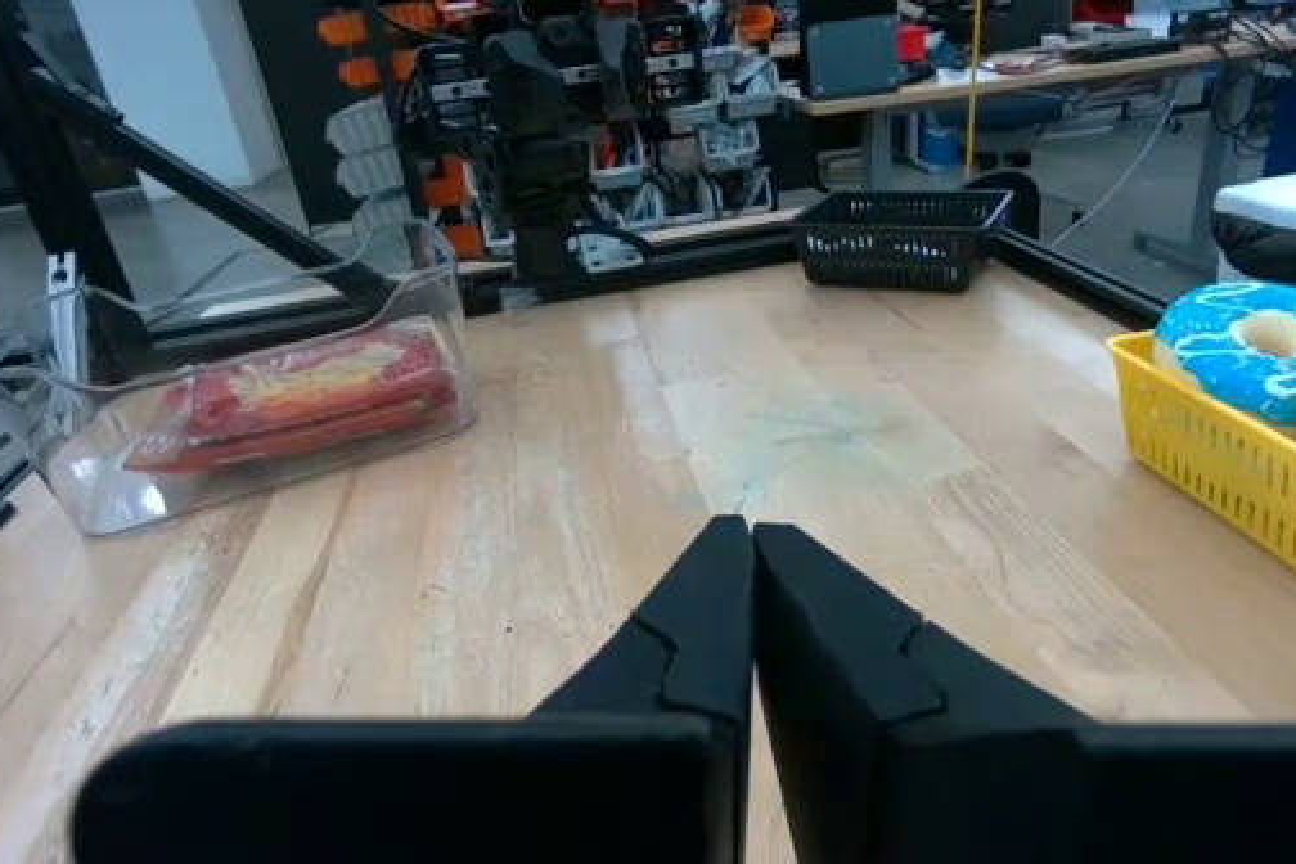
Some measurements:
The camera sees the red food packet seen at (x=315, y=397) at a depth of 18.9 inches.
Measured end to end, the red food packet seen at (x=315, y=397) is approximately 6.9 inches.
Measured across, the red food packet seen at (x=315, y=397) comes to 2.3 inches.
